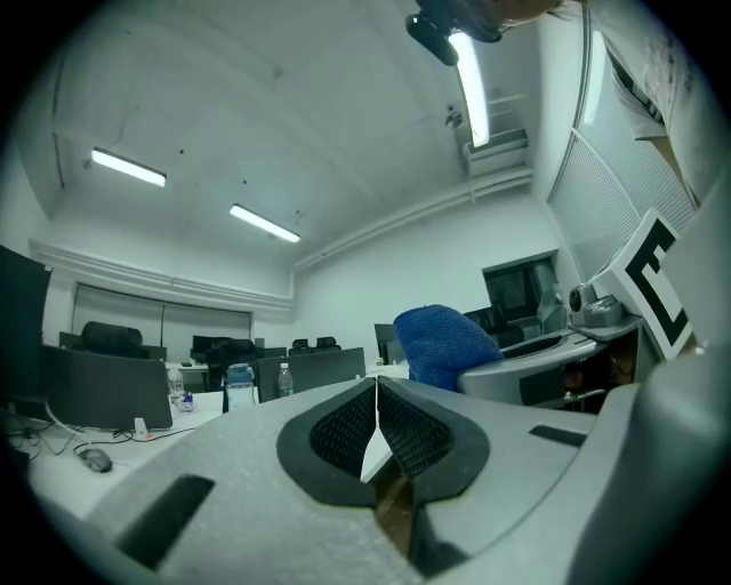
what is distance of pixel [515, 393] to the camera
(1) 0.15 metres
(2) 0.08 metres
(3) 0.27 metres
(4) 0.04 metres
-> 2
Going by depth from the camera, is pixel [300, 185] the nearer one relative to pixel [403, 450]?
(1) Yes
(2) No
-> 2
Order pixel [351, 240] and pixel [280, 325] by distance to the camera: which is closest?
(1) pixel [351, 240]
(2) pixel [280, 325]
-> 1
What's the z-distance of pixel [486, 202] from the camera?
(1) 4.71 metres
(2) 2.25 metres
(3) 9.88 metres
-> 2
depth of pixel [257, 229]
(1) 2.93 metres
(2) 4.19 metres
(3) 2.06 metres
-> 1
